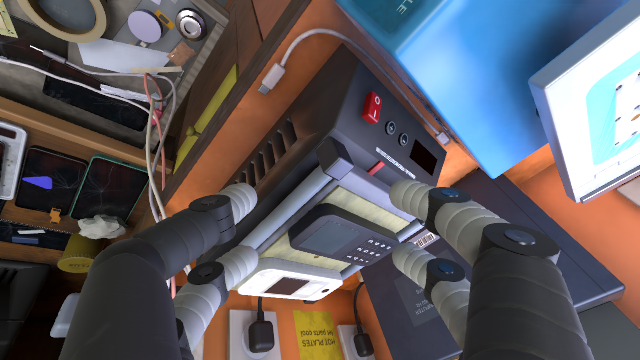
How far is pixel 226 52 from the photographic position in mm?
459

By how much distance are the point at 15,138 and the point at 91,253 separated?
0.231 meters

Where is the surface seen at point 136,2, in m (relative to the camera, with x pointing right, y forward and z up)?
(-0.242, 0.332, 0.234)

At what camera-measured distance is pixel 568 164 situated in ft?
0.599

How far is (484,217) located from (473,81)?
0.126m

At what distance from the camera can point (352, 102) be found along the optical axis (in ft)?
0.561

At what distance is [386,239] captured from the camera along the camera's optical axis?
22.2cm

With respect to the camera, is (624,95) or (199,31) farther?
(199,31)

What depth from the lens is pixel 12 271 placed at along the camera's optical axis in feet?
1.565

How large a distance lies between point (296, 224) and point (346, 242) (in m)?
0.047

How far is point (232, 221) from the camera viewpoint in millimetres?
106

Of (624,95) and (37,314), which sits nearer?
(624,95)

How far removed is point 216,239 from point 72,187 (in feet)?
1.548

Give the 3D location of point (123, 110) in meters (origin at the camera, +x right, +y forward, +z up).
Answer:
(-0.326, 0.418, 0.115)

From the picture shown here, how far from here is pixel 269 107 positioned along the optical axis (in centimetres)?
22.7

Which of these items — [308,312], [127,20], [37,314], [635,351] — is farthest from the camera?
[37,314]

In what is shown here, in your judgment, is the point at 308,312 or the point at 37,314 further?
the point at 37,314

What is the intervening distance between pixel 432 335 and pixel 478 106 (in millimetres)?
299

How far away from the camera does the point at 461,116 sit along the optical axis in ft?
0.618

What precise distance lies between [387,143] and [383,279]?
28.8cm

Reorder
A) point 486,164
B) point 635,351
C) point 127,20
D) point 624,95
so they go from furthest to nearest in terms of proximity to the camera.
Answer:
point 127,20
point 635,351
point 486,164
point 624,95

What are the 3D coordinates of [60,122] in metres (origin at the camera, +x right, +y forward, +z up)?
(-0.366, 0.355, 0.081)

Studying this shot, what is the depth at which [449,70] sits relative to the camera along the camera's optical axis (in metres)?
0.158
